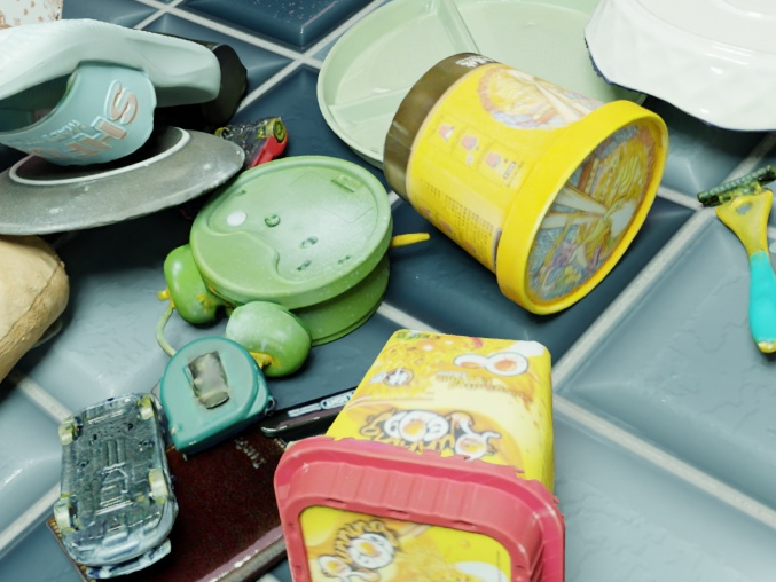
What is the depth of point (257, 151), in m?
0.68
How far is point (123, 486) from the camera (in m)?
0.50
